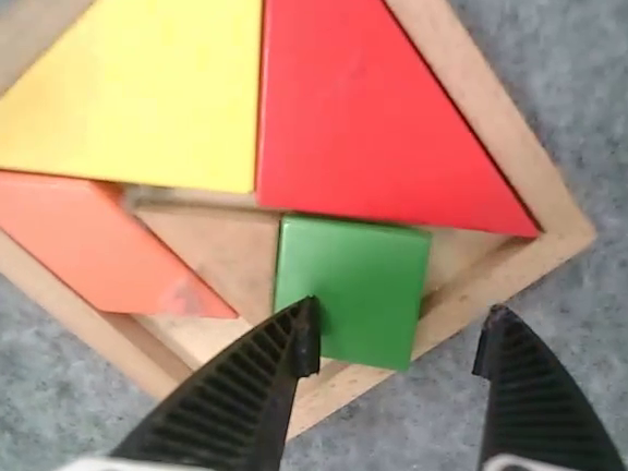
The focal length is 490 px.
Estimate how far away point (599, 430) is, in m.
0.086
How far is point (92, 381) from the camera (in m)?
0.154
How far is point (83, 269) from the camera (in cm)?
12.8
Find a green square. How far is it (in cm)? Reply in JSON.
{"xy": [353, 286], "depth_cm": 12.6}
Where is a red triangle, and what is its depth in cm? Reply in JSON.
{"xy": [360, 118], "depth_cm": 11.1}
